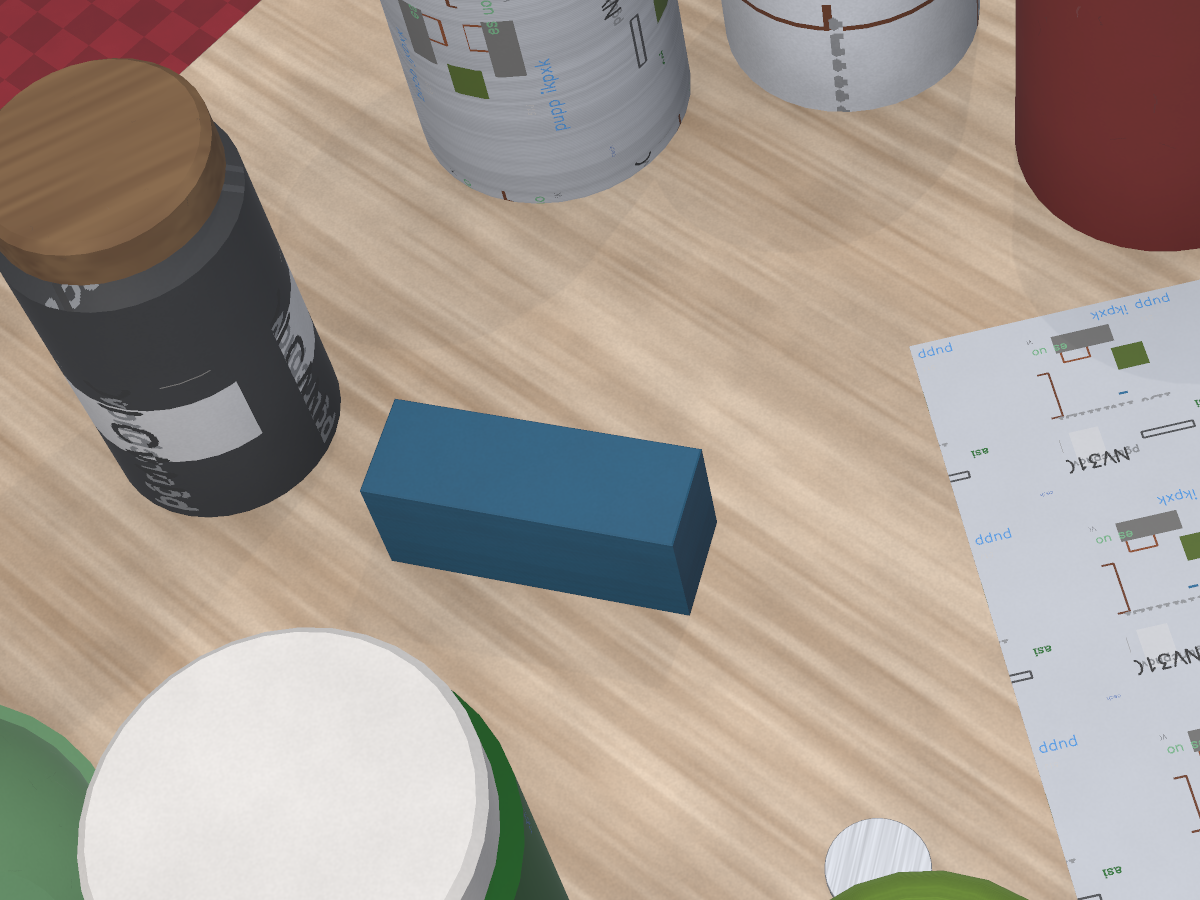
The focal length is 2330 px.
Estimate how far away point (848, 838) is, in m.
0.527
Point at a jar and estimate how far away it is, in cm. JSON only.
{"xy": [162, 287], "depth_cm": 51.6}
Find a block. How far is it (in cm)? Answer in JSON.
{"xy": [542, 505], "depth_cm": 54.6}
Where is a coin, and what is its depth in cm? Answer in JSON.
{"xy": [873, 853], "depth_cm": 52.4}
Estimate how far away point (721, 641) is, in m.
0.560
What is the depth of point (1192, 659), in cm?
53.9
